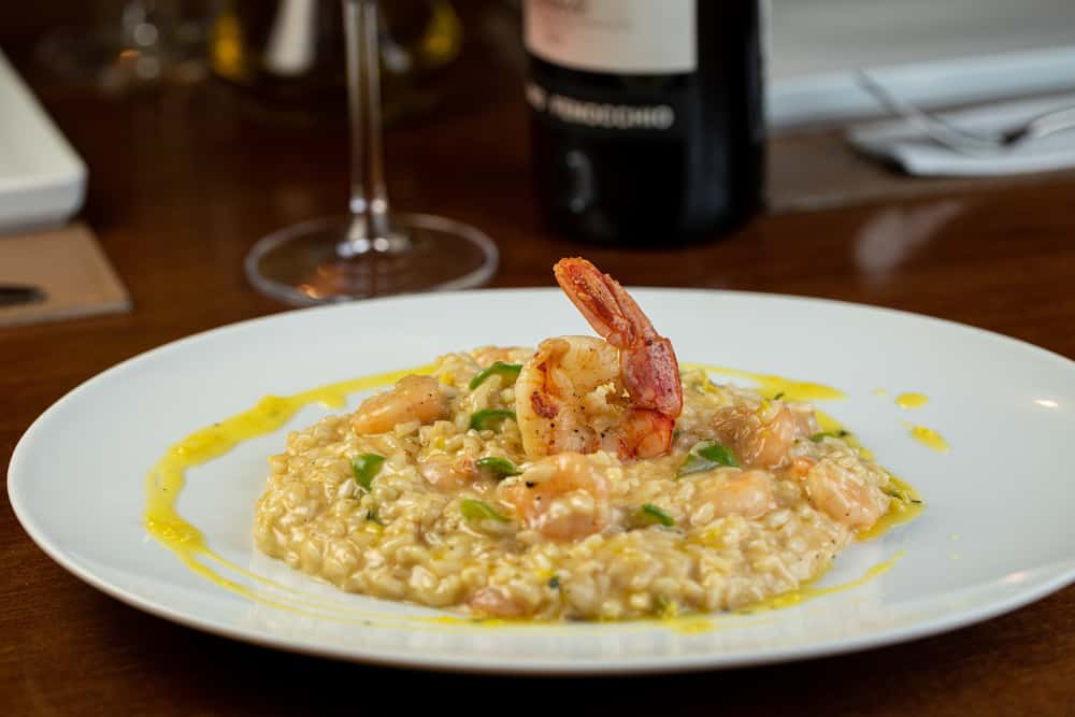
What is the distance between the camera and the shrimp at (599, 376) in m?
0.65
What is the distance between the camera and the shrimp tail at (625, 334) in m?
0.65
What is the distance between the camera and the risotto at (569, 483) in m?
0.62
